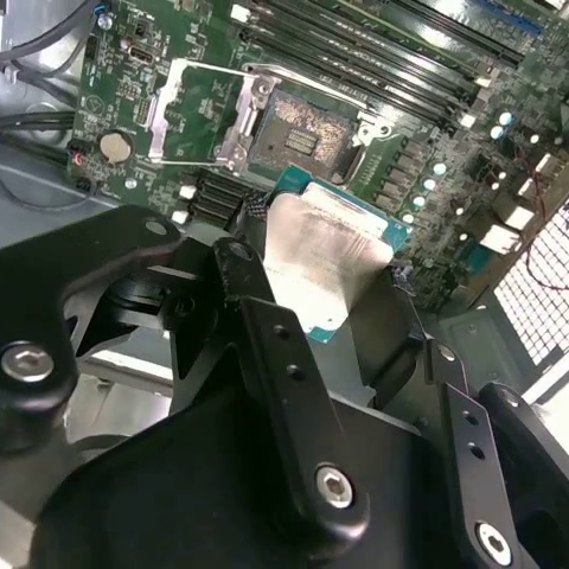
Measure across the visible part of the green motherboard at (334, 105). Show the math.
Actual span ≈ 28.4 cm
Endpoints: (104, 26), (528, 172)
Span in pixels = √((528 - 104)² + (172 - 26)²) = 448 px
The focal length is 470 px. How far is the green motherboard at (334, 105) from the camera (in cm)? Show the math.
Depth = focal length × actual span / span in pixels = 470 × 28.4 / 448 = 29.8 cm
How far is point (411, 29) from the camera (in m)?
0.270
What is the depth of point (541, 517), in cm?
9.1
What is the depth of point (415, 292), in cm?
38.1
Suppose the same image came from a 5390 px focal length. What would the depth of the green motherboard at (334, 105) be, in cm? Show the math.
Depth = focal length × actual span / span in pixels = 5390 × 28.4 / 448 = 341.7 cm
